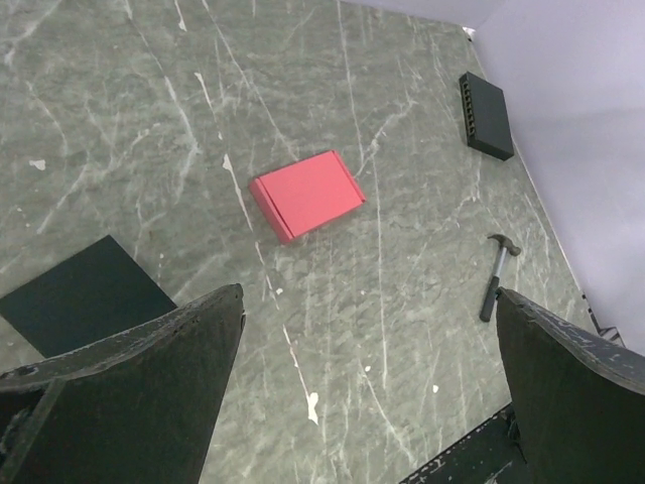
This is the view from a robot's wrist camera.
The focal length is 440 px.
Tell the distance of the fingers tips to the box @ (307, 194). [centimeters] No need to be exact. Number only.

40

